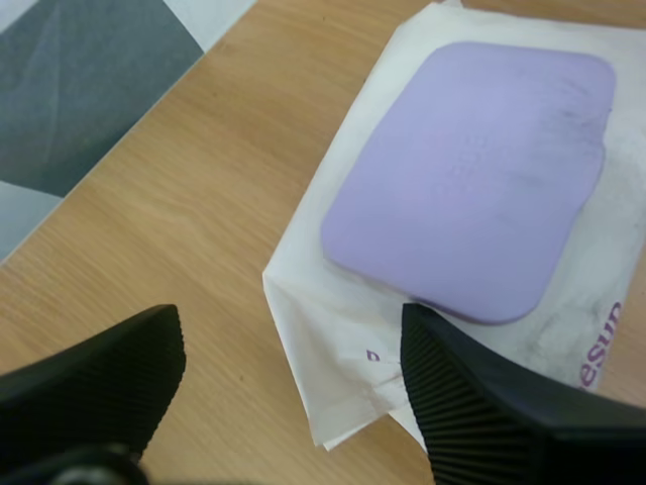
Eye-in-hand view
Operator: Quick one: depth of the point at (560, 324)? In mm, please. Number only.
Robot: 114
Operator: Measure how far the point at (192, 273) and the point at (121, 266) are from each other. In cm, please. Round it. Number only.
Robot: 5
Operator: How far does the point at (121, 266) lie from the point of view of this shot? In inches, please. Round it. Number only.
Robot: 9
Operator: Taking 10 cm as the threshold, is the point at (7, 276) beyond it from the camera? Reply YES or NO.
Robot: YES
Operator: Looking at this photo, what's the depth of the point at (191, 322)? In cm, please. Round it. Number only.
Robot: 21
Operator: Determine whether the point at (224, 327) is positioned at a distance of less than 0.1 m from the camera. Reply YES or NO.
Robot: NO
